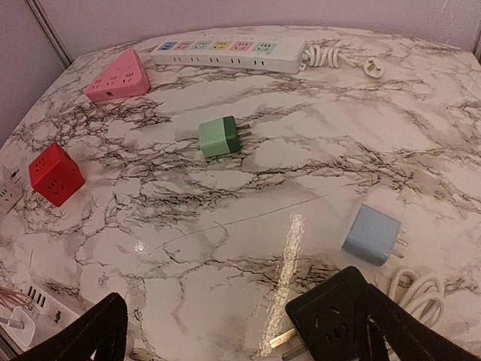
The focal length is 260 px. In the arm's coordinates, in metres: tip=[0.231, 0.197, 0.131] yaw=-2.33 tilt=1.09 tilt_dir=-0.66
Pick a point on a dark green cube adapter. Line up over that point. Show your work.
Dark green cube adapter: pixel (219, 138)
Spot straight below the gripper: (265, 326)
Gap right in the picture: about -0.035 m
Gap up in the picture: about 0.194 m
Picture right, in the arm's axes = (cos(yaw), sin(yaw)) = (cos(-2.33), sin(-2.33)) = (-0.688, -0.725)
Picture up, in the arm's axes = (-sin(yaw), cos(yaw)) = (0.725, -0.688)
Move = gap right * picture right + gap up * picture up = -0.035 * (-0.688, -0.725) + 0.194 * (0.725, -0.688) = (0.165, -0.108) m
Target = tip + move = (0.231, 0.197) + (0.165, -0.108) = (0.396, 0.089) m
Length of the move = sqrt(0.165^2 + (-0.108)^2) = 0.197 m
Lined up to begin with (within 0.02 m)? 0.197 >= 0.02, so no
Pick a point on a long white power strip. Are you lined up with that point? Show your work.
Long white power strip: pixel (278, 54)
Spot straight below the gripper: (265, 326)
Gap right in the picture: about 0.055 m
Gap up in the picture: about 0.355 m
Picture right, in the arm's axes = (cos(yaw), sin(yaw)) = (cos(-2.33), sin(-2.33)) = (-0.688, -0.725)
Picture up, in the arm's axes = (-sin(yaw), cos(yaw)) = (0.725, -0.688)
Move = gap right * picture right + gap up * picture up = 0.055 * (-0.688, -0.725) + 0.355 * (0.725, -0.688) = (0.220, -0.284) m
Target = tip + move = (0.231, 0.197) + (0.220, -0.284) = (0.451, -0.087) m
Length of the move = sqrt(0.220^2 + (-0.284)^2) = 0.359 m
Lined up (within 0.02 m)? 0.359 >= 0.02, so no
